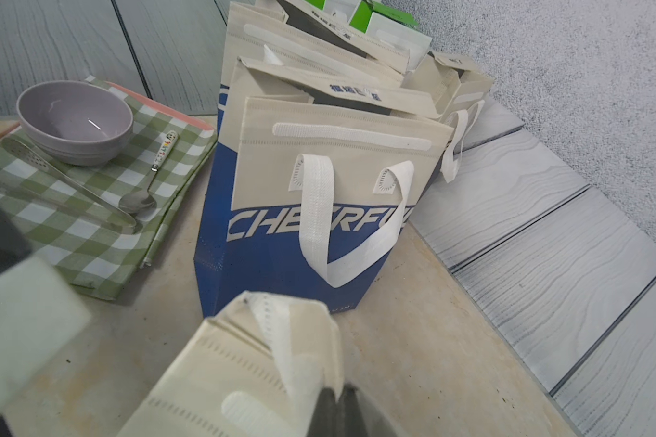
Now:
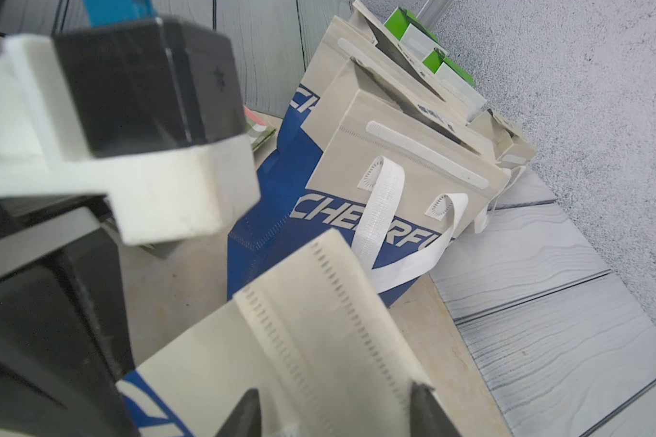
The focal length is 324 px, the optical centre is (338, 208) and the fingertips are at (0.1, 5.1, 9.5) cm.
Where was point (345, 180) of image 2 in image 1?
[273, 188]
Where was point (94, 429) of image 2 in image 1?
out of view
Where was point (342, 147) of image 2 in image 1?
[253, 159]
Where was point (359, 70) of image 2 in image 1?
[250, 71]
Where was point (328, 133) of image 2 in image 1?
[236, 147]
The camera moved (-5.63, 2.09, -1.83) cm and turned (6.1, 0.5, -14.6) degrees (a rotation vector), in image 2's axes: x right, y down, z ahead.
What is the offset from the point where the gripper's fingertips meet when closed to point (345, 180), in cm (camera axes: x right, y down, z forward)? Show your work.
Match in image 1: (273, 188)
Lens distortion: small
Corrected for the turn = (273, 188) rotated by (-6.1, -0.5, 14.6) degrees = (273, 206)
Shift in x = 273 - 345 = -72 px
Pixels from centre = 273 - 338 = -65 px
Depth = (focal length * move right - pixels from centre * move ahead) / shift = (324 * (-5.63) - (-65) * (-1.83)) / (-72) = (-1824.12 - 118.95) / (-72) = -1943.07 / (-72) = 27.0 cm
Right of the camera ≈ 0.5 cm
Down from the camera ≈ -2.1 cm
From the fingertips = (right, down, depth) - fingertips = (0.5, -2.1, 27.0) - (0.1, 5.1, 9.5) = (0.4, -7.2, 17.5) cm
Is that point where the fingertips would close? no
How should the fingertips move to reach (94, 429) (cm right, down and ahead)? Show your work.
Match in image 1: out of view, so can't triangulate
Estimated depth ≈ 11.4 cm
Right of the camera ≈ -8.6 cm
Down from the camera ≈ 7.3 cm
From the fingertips = (right, down, depth) - fingertips = (-8.6, 7.3, 11.4) - (0.1, 5.1, 9.5) = (-8.7, 2.2, 1.9) cm
Is that point where the fingertips would close? no
